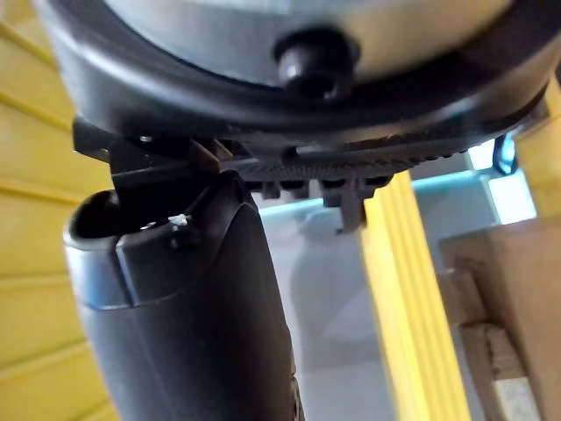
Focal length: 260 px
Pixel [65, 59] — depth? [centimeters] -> It's 5.0 cm away.
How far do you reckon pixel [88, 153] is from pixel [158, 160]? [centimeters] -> Just about 2.5 cm.
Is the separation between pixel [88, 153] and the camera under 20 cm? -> Yes
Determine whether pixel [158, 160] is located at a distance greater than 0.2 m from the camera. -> No
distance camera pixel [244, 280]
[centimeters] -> Roughly 7.1 cm from the viewpoint.
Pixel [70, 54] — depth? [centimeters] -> Around 4.8 cm.
